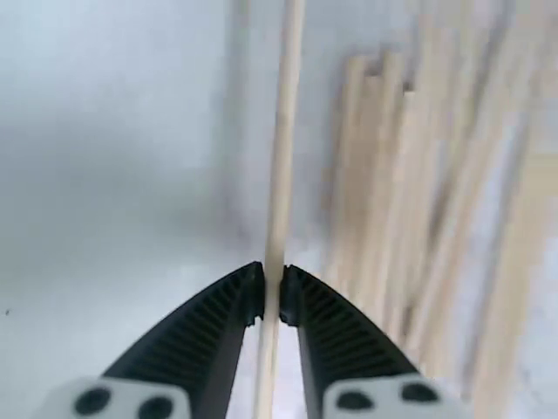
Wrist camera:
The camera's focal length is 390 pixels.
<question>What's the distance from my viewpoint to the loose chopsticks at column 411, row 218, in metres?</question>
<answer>roughly 0.150 metres</answer>
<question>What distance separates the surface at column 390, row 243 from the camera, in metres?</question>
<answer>roughly 0.150 metres</answer>
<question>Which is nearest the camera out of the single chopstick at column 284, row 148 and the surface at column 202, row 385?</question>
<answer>the surface at column 202, row 385</answer>
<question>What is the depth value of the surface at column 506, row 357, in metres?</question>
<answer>roughly 0.167 metres</answer>
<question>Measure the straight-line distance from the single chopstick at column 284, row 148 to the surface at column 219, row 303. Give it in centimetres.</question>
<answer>roughly 5.7 centimetres</answer>
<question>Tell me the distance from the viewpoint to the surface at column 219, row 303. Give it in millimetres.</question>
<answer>roughly 110 millimetres</answer>
